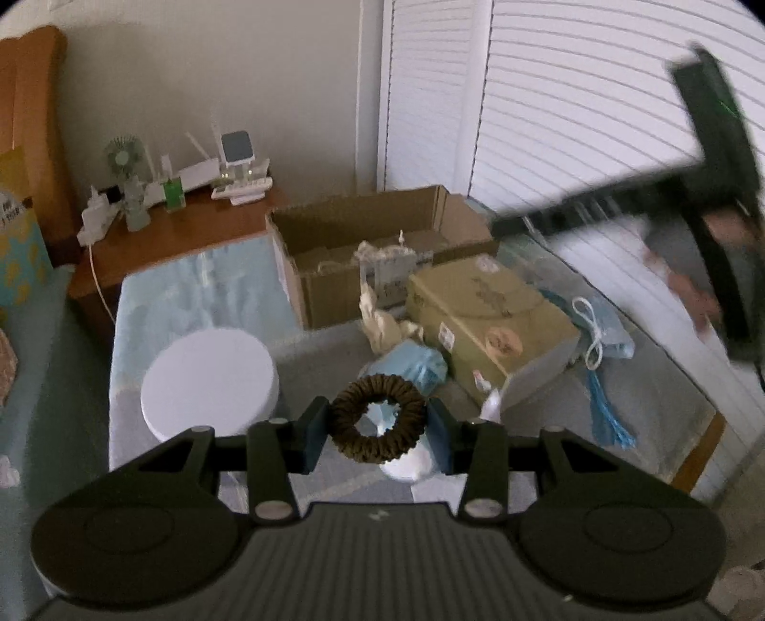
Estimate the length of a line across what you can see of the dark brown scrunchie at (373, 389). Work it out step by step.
Real size ≈ 3.9 cm
Edge pixels: (337, 446), (418, 391)
Size in the image = sqrt((418 - 337)^2 + (446 - 391)^2) = 98 px
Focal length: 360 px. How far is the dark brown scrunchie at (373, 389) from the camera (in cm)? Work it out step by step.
Distance = focal length * real size / size in the image = 360 * 3.9 / 98 = 14.3 cm
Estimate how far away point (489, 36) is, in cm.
41.5
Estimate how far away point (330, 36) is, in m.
0.71
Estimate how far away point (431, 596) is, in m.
0.04
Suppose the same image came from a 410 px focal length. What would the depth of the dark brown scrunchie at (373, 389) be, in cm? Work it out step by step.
Distance = focal length * real size / size in the image = 410 * 3.9 / 98 = 16.3 cm
